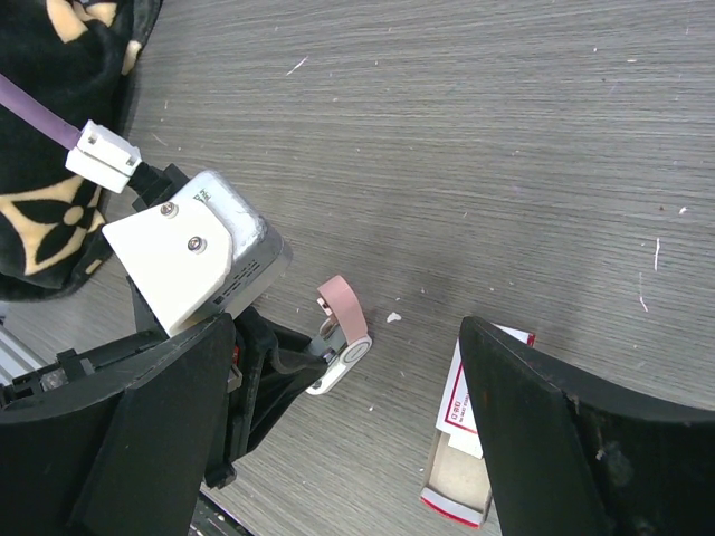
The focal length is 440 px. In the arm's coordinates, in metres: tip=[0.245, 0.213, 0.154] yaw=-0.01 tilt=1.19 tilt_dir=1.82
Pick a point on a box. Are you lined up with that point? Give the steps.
Box: pixel (455, 488)
Going straight down, the gripper lands at: (472, 349)
Error right in the image ≈ -0.015 m
Error up in the image ≈ -0.079 m
Image right, in the arm's axes = (cos(yaw), sin(yaw)) = (cos(-0.01), sin(-0.01)) = (1.000, -0.010)
Image up, in the arm's axes = (-sin(yaw), cos(yaw)) = (0.010, 1.000)
Move = error right · image right + error up · image up = -0.015 · (1.000, -0.010) + (-0.079) · (0.010, 1.000) = (-0.016, -0.079) m
Goal = tip + move = (0.245, 0.213) + (-0.016, -0.079) = (0.229, 0.134) m
Distance to move = √((-0.016)² + (-0.079)²) = 0.081 m
Lined up (within 0.02 m)? 0.081 ≥ 0.02, so no
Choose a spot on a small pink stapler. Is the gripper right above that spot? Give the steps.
Small pink stapler: pixel (343, 341)
Going straight down, the gripper lands at: (472, 349)
Error right in the image ≈ -0.077 m
Error up in the image ≈ 0.007 m
Image right, in the arm's axes = (cos(yaw), sin(yaw)) = (cos(-0.01), sin(-0.01)) = (1.000, -0.010)
Image up, in the arm's axes = (-sin(yaw), cos(yaw)) = (0.010, 1.000)
Move = error right · image right + error up · image up = -0.077 · (1.000, -0.010) + 0.007 · (0.010, 1.000) = (-0.077, 0.008) m
Goal = tip + move = (0.245, 0.213) + (-0.077, 0.008) = (0.168, 0.221) m
Distance to move = √((-0.077)² + 0.008²) = 0.077 m
Lined up (within 0.02 m)? 0.077 ≥ 0.02, so no
